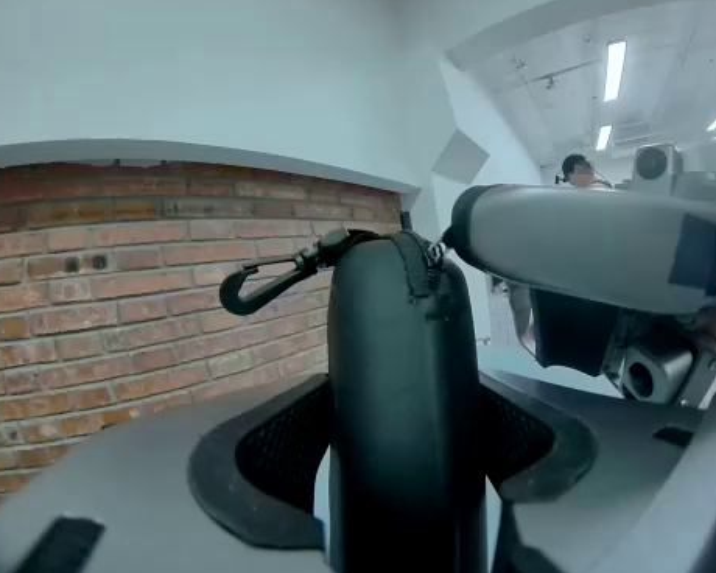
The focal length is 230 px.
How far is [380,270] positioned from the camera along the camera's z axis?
0.07 meters

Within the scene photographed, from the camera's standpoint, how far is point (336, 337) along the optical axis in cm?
7.7

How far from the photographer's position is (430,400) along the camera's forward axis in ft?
0.20

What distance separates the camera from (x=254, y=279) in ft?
2.12

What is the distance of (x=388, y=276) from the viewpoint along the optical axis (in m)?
0.07

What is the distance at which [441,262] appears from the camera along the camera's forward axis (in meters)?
0.07

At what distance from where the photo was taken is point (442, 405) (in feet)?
0.20

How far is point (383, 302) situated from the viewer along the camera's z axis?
0.07 meters
